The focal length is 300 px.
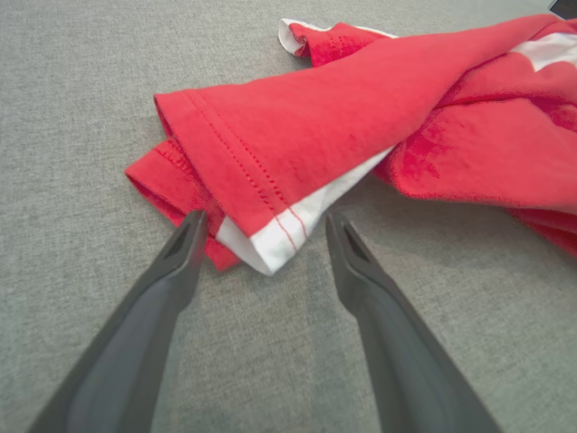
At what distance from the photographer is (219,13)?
0.19 meters

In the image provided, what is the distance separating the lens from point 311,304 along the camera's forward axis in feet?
0.37

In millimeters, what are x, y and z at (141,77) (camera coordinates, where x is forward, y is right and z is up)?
(143, -76, 72)

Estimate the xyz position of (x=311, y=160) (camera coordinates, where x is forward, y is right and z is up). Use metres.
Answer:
(0.096, 0.007, 0.018)

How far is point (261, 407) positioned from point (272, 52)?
18.4 cm

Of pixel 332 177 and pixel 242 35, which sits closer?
pixel 332 177

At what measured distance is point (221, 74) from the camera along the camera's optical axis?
0.16 metres

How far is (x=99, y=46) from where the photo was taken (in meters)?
0.15

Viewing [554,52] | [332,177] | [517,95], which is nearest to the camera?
[332,177]

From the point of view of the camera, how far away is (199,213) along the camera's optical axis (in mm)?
98

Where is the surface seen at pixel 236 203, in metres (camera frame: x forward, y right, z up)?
(0.091, -0.016, 0.004)

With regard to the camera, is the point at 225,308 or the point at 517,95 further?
the point at 517,95

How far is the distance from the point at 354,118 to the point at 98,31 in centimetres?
16.1

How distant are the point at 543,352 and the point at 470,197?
84mm

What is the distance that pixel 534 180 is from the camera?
0.356 feet

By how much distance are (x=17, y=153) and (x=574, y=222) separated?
0.23 metres

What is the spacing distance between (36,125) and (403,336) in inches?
6.14

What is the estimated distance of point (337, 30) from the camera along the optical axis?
168mm

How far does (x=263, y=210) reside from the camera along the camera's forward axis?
91 millimetres

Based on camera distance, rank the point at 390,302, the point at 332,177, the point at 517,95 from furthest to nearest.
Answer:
the point at 517,95 > the point at 332,177 > the point at 390,302

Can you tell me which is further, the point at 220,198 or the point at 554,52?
the point at 554,52

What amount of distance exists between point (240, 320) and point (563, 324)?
147mm

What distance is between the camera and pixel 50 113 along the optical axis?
0.392 ft
